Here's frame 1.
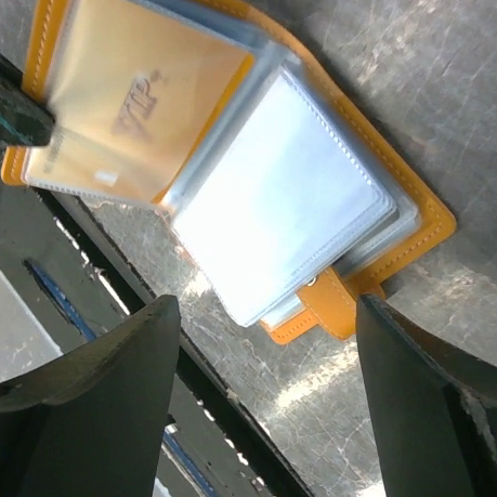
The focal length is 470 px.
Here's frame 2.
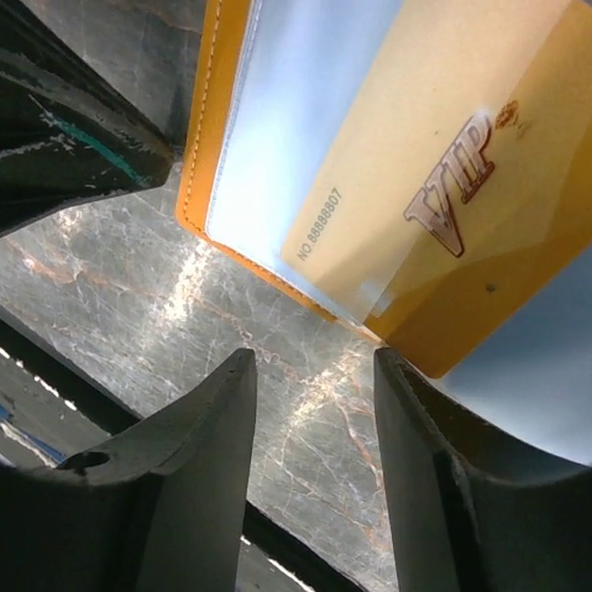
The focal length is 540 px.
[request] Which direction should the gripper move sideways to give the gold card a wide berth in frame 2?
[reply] left
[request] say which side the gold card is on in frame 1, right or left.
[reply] left
